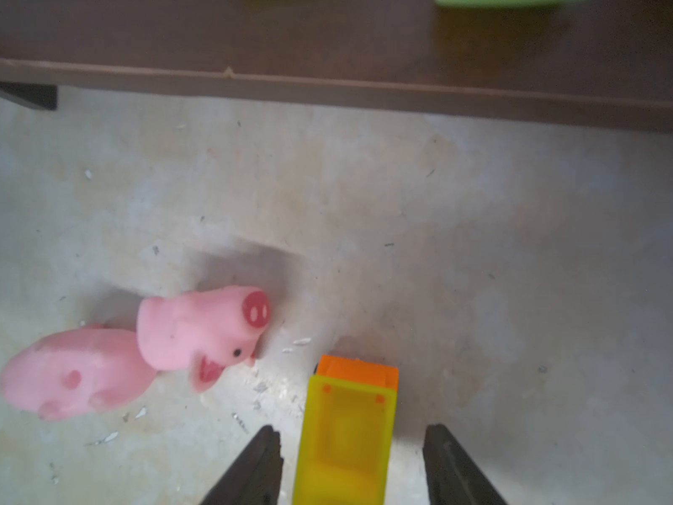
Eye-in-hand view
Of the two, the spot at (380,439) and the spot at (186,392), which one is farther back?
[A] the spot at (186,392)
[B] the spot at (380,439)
[A] the spot at (186,392)
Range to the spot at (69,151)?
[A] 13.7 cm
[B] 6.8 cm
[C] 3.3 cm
[A] 13.7 cm
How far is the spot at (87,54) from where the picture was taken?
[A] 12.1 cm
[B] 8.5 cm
[B] 8.5 cm
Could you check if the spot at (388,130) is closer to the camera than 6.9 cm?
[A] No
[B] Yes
[A] No
